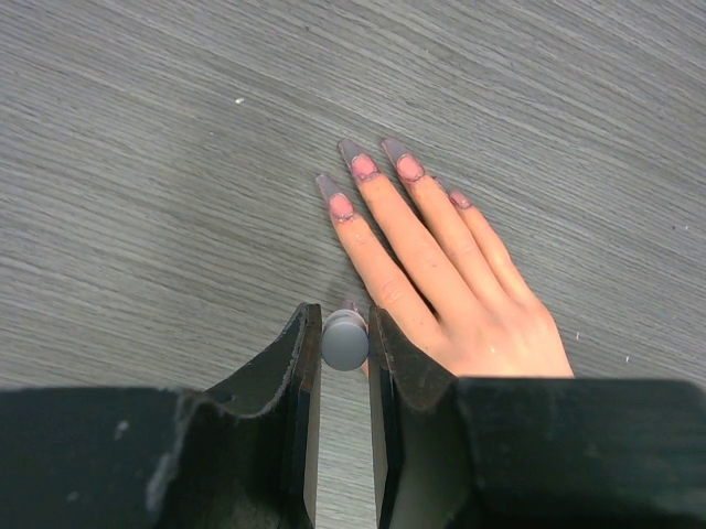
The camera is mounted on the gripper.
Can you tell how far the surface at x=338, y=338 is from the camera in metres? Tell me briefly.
That's 0.135m.
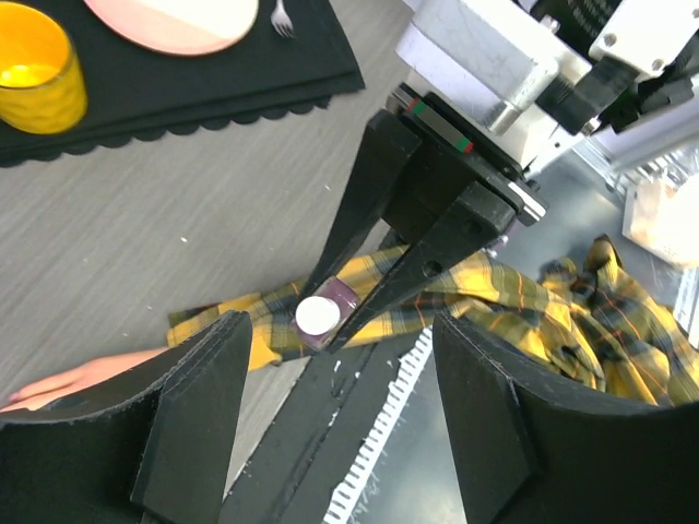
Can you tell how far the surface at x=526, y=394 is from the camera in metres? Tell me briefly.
That's 0.073m.
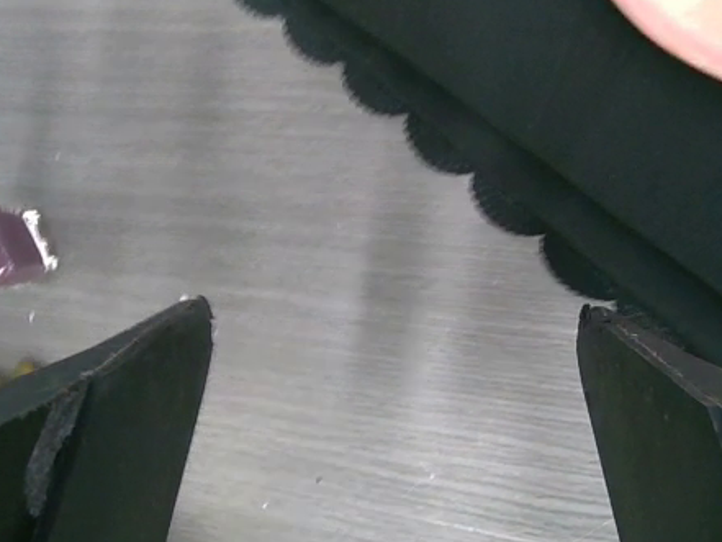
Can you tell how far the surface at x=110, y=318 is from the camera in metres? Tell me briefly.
That's 0.306m.
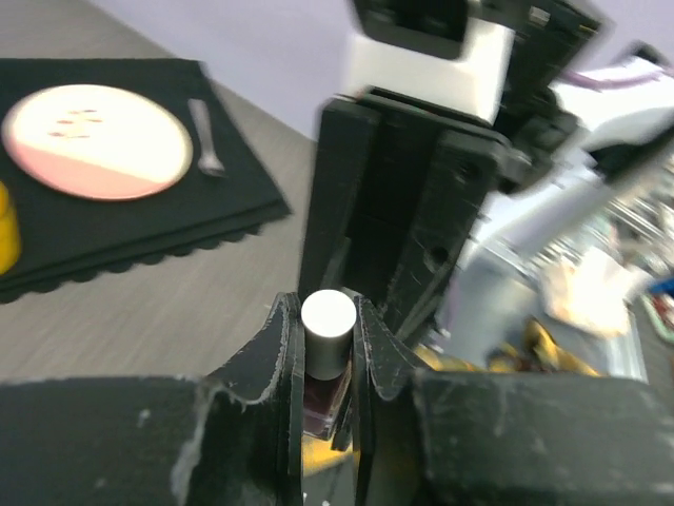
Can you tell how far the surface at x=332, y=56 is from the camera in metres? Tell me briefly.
That's 0.685m.
